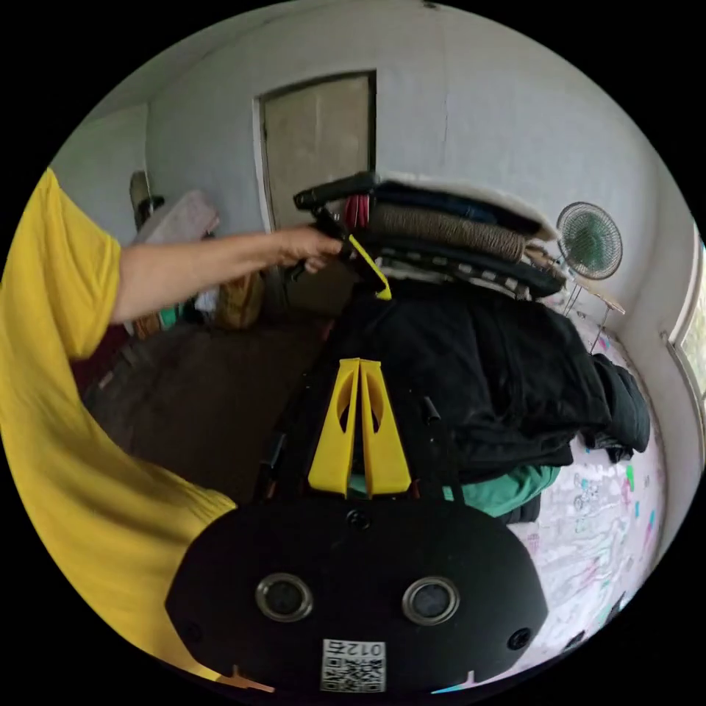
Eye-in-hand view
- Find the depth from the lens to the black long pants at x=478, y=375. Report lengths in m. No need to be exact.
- about 0.18 metres
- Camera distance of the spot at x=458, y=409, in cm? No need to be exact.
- about 16 centimetres
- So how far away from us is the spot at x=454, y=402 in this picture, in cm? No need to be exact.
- about 17 centimetres
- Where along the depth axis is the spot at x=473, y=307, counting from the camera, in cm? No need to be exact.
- about 26 centimetres
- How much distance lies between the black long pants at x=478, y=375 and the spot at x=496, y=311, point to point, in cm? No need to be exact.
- about 13 centimetres
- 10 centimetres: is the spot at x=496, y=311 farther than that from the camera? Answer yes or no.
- yes
